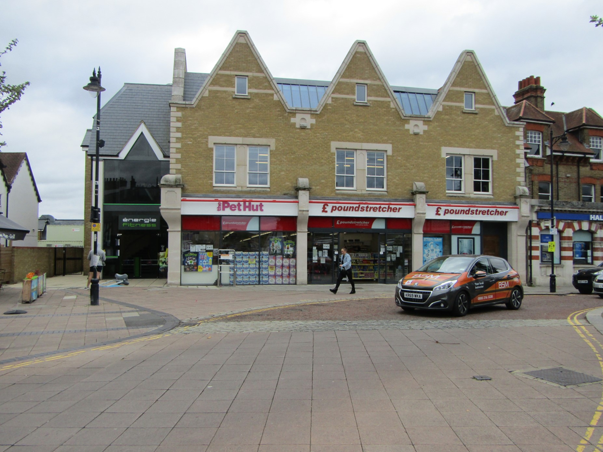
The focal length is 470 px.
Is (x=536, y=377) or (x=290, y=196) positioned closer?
(x=536, y=377)

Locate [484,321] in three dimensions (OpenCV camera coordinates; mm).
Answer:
(4652, 2419, 11867)

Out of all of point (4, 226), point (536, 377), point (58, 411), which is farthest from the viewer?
point (4, 226)

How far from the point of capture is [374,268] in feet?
75.5

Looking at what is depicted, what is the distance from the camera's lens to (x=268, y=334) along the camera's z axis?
391 inches

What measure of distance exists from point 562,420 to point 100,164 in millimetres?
24913

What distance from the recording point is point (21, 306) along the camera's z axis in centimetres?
1415

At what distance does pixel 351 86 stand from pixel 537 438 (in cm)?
2038

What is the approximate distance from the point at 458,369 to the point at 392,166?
55.2ft

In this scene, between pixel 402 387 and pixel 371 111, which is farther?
pixel 371 111

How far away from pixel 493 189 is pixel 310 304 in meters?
13.6

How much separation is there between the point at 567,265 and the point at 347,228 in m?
12.9

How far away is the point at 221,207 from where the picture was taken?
69.1 ft

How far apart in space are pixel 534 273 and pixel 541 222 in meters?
2.82

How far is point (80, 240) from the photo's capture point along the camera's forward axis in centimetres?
5450

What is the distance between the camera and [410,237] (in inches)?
909

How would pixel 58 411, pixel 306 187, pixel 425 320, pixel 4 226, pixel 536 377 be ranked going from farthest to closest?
pixel 306 187 → pixel 4 226 → pixel 425 320 → pixel 536 377 → pixel 58 411

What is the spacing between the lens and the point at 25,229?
18.2m

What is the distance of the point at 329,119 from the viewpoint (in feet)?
73.9

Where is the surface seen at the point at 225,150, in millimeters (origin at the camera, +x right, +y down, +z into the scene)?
(-3515, -3508, 21734)

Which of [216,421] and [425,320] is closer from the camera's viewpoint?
[216,421]

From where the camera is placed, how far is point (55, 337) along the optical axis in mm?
9727

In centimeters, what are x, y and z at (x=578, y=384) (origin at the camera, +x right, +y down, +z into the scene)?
(370, 213, 625)
